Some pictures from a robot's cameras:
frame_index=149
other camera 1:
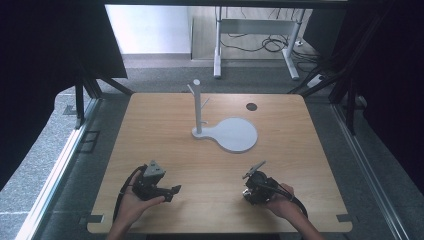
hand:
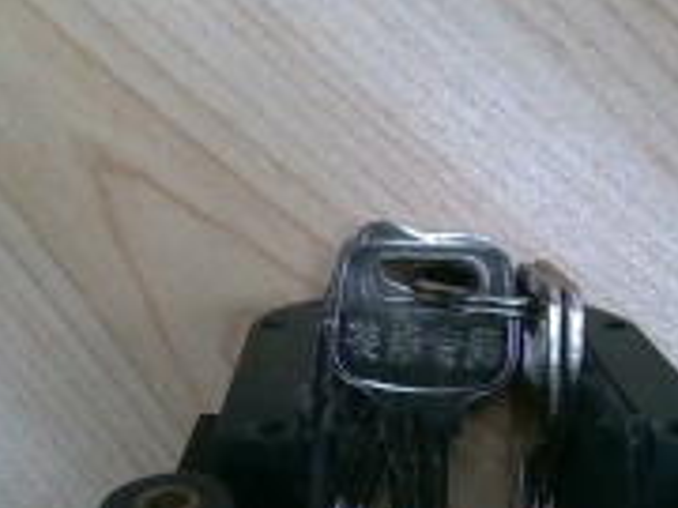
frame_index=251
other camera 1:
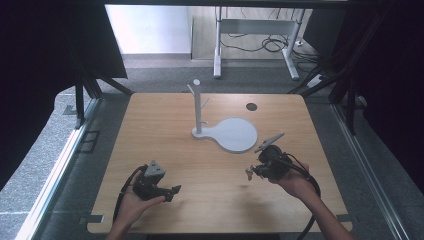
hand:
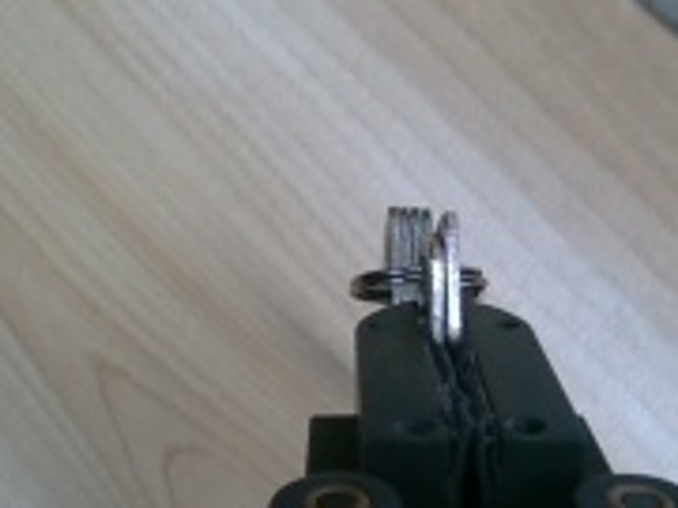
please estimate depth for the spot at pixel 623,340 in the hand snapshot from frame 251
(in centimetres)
20

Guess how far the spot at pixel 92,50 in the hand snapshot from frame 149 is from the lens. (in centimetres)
12

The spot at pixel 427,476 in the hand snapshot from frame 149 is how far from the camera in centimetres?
9

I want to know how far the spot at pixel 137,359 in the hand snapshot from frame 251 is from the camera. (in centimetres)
21

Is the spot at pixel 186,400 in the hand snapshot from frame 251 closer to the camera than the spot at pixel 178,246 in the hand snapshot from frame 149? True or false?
False

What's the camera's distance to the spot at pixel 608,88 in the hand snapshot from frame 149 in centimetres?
11

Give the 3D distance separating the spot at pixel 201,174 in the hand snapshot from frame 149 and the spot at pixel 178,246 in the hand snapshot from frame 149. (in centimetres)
1

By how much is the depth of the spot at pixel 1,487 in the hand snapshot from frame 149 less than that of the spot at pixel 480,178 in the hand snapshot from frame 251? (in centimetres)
10

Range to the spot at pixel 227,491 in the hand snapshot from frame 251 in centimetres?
20

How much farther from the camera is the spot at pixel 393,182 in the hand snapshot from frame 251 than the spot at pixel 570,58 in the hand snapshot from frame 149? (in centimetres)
10

